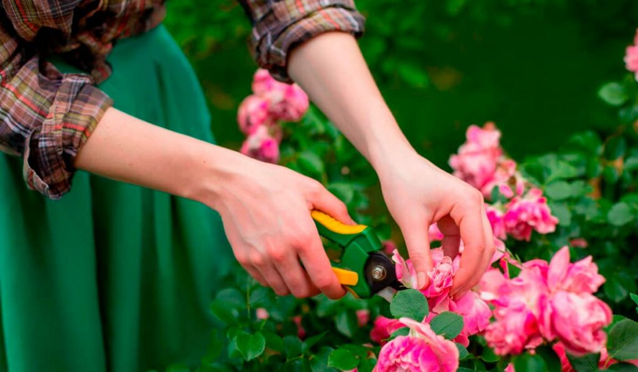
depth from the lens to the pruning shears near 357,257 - 1089 millimetres
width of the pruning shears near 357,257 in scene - 59 millimetres
